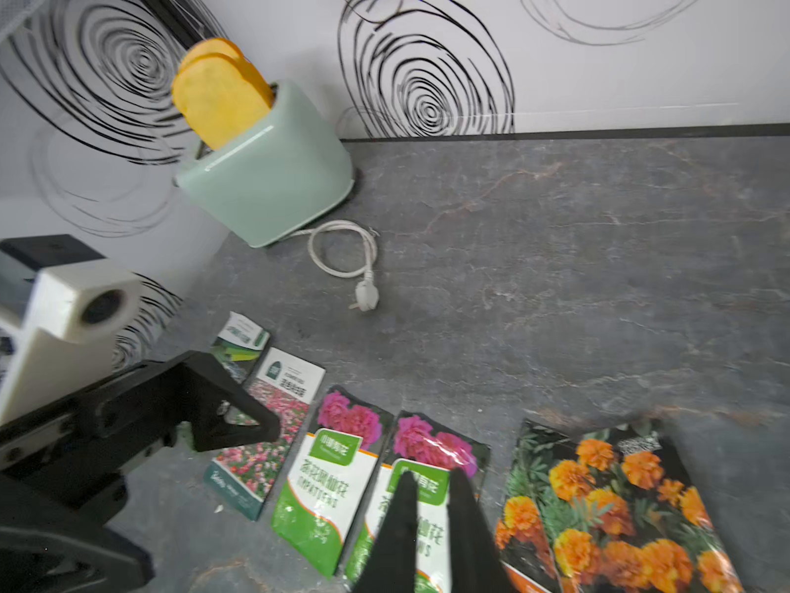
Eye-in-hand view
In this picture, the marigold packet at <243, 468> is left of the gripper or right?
Left

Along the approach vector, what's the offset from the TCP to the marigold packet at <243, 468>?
0.213 meters

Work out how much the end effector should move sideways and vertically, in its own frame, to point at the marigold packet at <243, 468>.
Left: 0.236 meters and down: 0.273 meters

